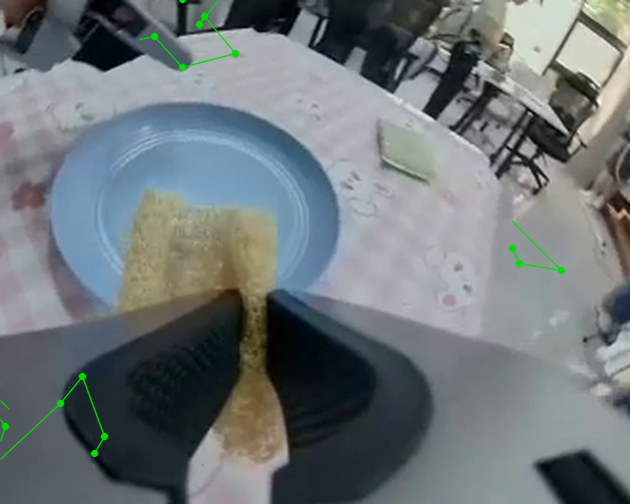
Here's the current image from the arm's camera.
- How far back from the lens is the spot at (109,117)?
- 25.3 cm
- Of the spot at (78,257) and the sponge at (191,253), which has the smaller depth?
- The sponge at (191,253)
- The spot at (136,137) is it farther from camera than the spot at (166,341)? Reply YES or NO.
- YES
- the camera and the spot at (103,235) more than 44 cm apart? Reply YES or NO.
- NO
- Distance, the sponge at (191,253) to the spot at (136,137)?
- 19.2 cm
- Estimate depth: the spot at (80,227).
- 17.3 cm
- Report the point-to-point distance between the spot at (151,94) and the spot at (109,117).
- 7.7 cm
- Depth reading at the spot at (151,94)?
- 30.0 cm
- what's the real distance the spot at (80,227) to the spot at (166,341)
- 17.2 cm
